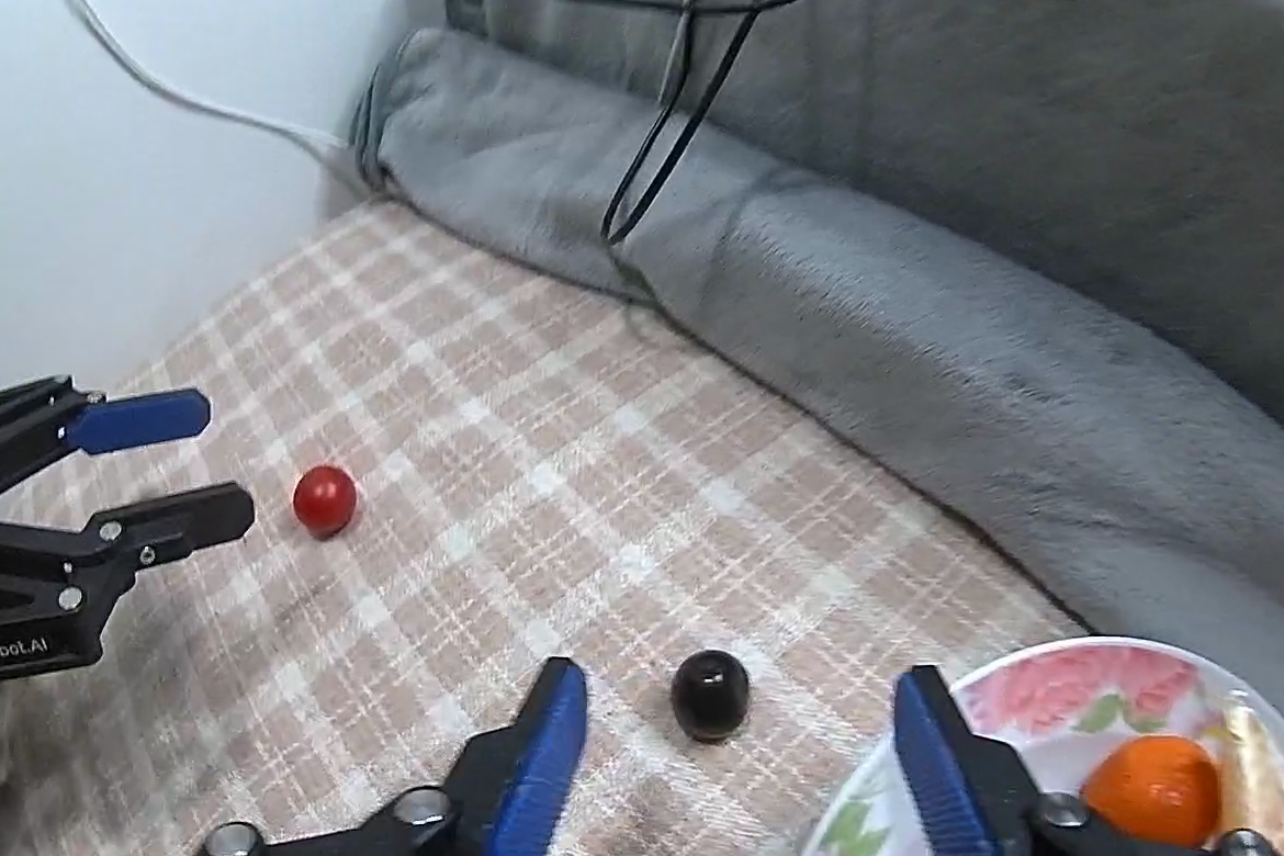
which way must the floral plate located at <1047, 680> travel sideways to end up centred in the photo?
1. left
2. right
1
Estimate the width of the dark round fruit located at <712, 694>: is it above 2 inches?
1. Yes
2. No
2
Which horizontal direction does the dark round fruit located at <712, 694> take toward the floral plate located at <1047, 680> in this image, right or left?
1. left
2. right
2
